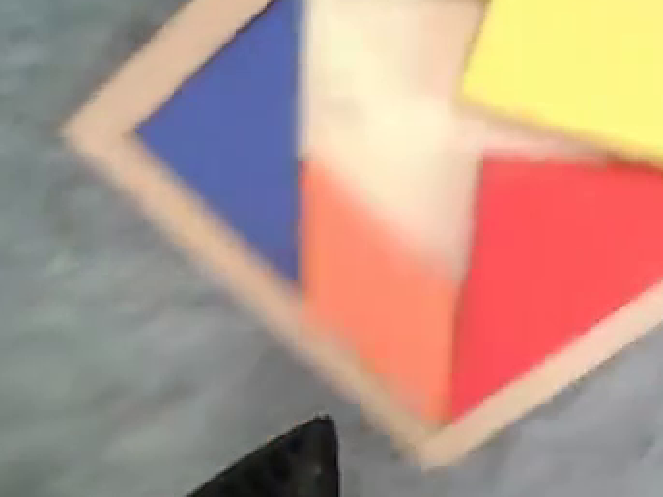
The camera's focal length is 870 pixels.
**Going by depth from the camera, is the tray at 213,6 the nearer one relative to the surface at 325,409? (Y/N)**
Y

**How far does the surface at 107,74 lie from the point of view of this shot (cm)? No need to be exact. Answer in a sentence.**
From where the picture was taken, the surface at 107,74 is about 19 cm away.

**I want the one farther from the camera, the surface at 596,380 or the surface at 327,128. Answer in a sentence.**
Of the surface at 596,380 and the surface at 327,128, the one sitting further away is the surface at 596,380.

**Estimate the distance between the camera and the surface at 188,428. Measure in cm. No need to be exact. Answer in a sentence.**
By my estimate, the surface at 188,428 is 23 cm from the camera.

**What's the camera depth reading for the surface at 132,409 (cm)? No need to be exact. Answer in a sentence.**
In camera coordinates, the surface at 132,409 has a depth of 23 cm.

